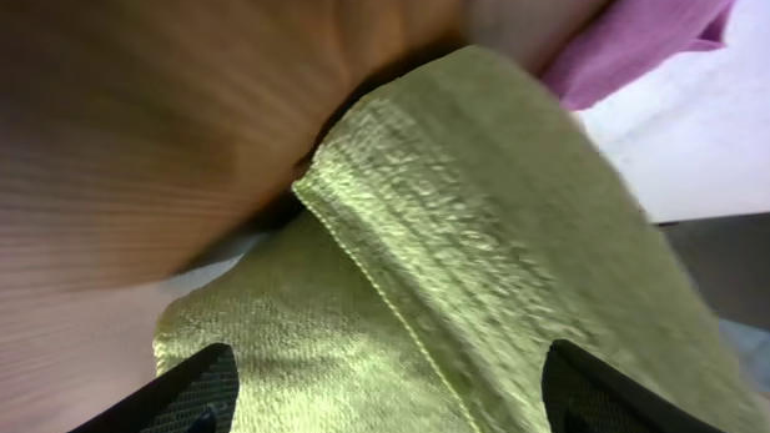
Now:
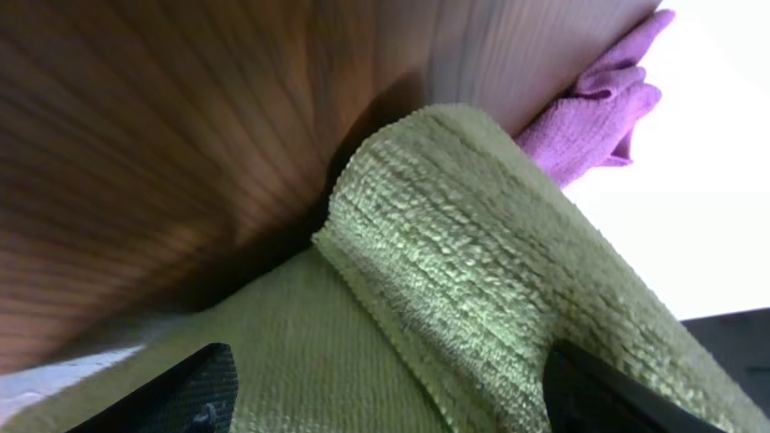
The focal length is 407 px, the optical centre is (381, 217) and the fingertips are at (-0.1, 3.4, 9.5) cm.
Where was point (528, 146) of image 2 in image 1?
[592, 41]
